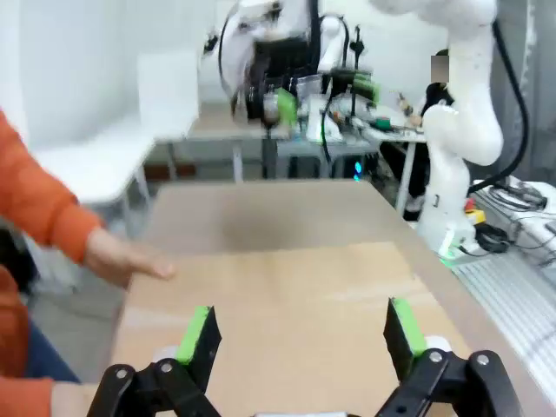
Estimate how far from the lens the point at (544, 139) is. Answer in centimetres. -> The point at (544, 139) sits about 210 centimetres away.
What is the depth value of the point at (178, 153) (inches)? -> It's 118 inches away.
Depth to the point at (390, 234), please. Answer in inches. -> The point at (390, 234) sits about 25 inches away.
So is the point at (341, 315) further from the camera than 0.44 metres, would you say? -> No.
